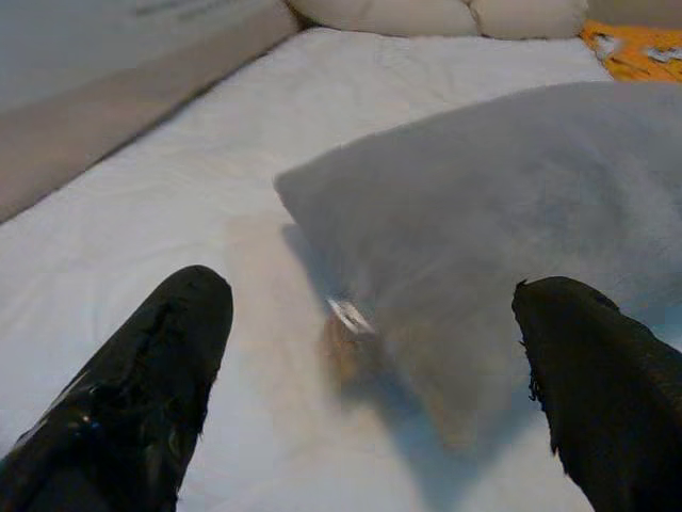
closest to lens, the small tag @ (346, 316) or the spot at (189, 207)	The small tag @ (346, 316).
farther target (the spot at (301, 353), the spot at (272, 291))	The spot at (272, 291).
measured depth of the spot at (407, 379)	214mm.
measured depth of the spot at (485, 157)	246mm.
